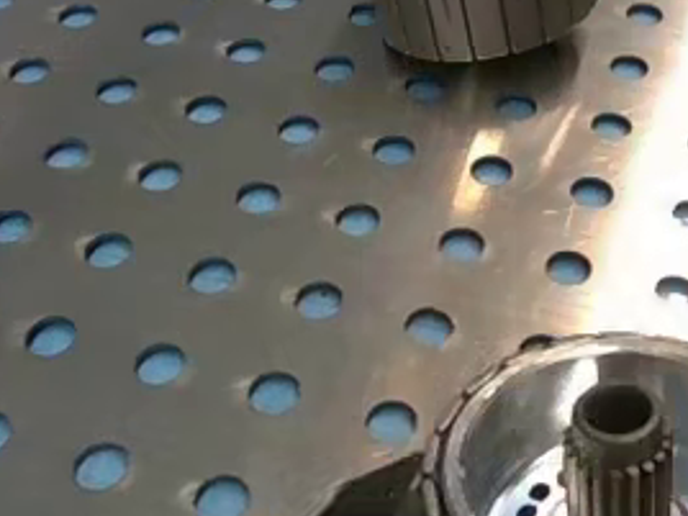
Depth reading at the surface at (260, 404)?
5.2in.

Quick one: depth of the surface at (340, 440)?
4.9in.

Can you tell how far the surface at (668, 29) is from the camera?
7.0in.

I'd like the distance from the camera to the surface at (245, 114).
6.7in.

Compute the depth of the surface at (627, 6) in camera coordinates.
7.2in.

